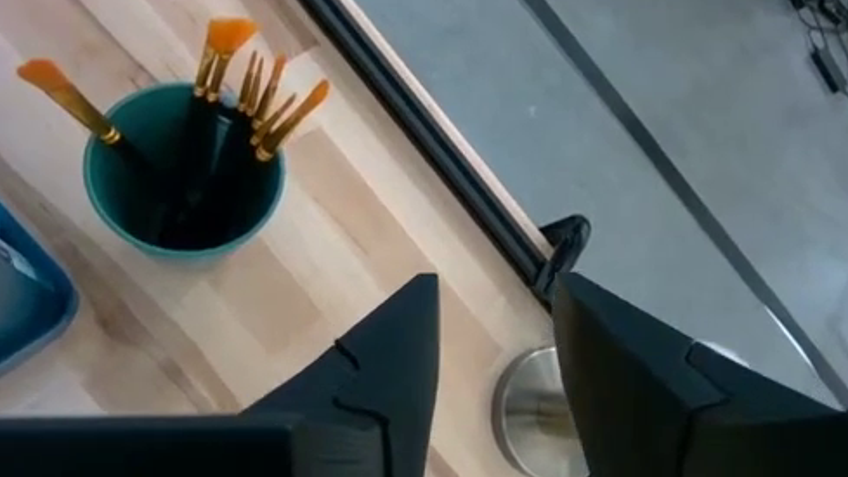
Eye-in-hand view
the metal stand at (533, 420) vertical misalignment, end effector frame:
23.6cm down
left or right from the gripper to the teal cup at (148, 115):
left
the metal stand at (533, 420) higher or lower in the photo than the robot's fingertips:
lower
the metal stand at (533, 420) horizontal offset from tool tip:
4.6cm right
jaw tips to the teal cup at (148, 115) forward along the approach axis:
17.6cm
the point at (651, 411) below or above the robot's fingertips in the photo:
below
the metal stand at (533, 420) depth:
41.1cm
